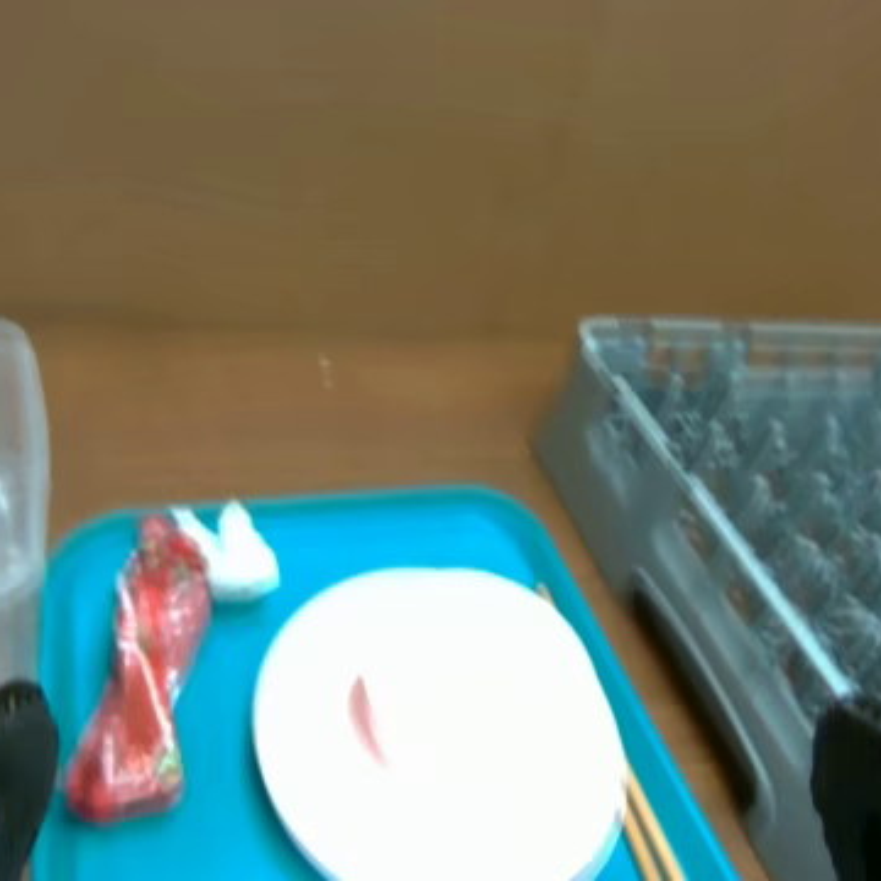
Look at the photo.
Gust hitting the red wrapper on its outward-facing side: would it move left or right in the photo?
A: right
B: left
A: right
Trimming one side off the image so that the red wrapper stays in, which side goes, the left or right?
A: right
B: left
A: right
If a spotlight crossed the photo starting at the right edge, would it light the crumpled white paper at [236, 551] before or after lighting the centre?
A: before
B: after
B: after
In the picture, is moving to the crumpled white paper at [236, 551] from the centre a move away from or towards the right edge?
A: away from
B: towards
A: away from
